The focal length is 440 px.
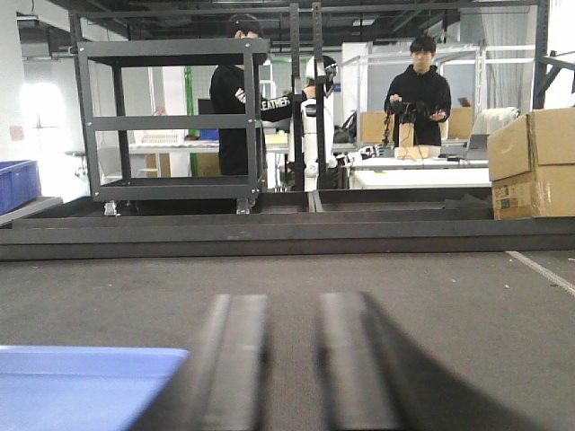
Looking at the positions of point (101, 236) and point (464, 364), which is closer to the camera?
point (464, 364)

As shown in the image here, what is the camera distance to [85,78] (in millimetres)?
1651

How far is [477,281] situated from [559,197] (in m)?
0.319

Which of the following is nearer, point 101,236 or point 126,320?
point 126,320

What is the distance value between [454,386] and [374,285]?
2.731ft

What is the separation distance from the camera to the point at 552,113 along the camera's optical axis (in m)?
1.028

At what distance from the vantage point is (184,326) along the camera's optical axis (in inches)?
29.50

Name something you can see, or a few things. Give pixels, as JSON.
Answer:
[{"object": "dark metal rack", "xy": [172, 118]}]

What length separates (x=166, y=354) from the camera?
24.16 inches

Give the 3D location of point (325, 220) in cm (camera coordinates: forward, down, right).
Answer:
(125.6, 5.6, 10.9)

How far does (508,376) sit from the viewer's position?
1.919 ft

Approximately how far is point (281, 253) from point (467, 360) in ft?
1.762

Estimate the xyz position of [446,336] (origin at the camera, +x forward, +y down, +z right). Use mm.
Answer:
(689, 209, 245)

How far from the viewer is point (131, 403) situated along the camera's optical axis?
54.8 cm

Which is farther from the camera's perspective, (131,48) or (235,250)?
(131,48)

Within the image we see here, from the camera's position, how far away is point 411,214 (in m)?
1.269

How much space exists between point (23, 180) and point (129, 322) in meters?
1.279

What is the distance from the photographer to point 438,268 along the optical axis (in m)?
0.970
